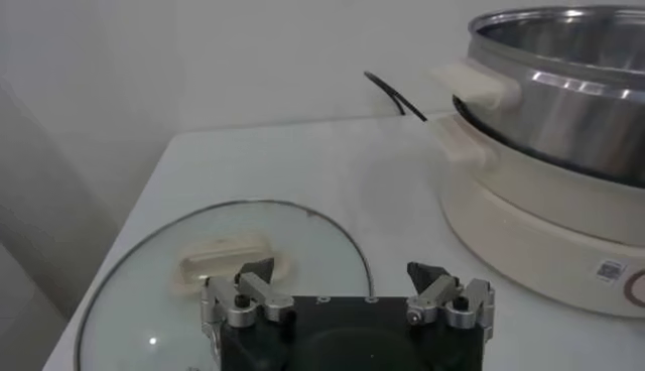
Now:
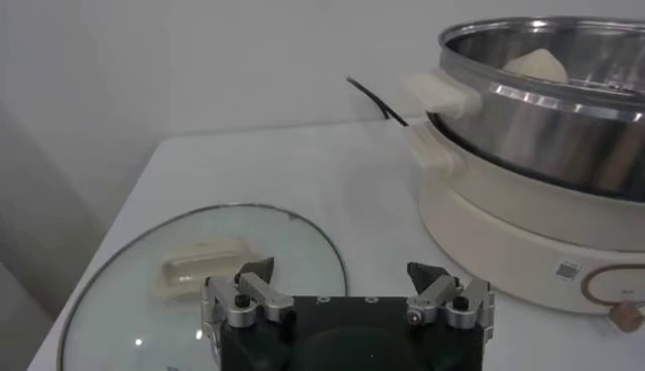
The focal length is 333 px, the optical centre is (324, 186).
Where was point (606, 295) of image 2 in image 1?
out of view
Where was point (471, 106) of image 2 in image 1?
[508, 94]
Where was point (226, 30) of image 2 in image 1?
[241, 24]
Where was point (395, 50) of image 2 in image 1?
[413, 45]
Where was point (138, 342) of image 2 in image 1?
[153, 341]
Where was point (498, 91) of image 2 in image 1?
[535, 78]
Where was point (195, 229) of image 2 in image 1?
[211, 226]
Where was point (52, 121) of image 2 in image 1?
[67, 117]
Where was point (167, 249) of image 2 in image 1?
[183, 246]
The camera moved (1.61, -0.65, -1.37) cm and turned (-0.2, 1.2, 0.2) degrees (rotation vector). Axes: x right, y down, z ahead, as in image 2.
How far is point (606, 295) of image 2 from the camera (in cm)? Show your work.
Match in image 1: out of view, so can't triangulate
Depth ≈ 30.4 cm
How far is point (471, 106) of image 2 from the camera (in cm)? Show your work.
Match in image 1: (508, 94)
Lens distortion: small
Corrected for the turn = (508, 94) rotated by (0.2, -1.2, -0.2) degrees = (499, 93)
Shift in x = 499 - 471 = 28 px
Pixels from centre = 499 - 324 = 175 px
Depth = (focal length * move right - pixels from centre * move ahead) / shift = (333 * 1.61 - 175 * (-1.37)) / 28 = (536.13 - (-239.75)) / 28 = 775.88 / 28 = 27.7 cm
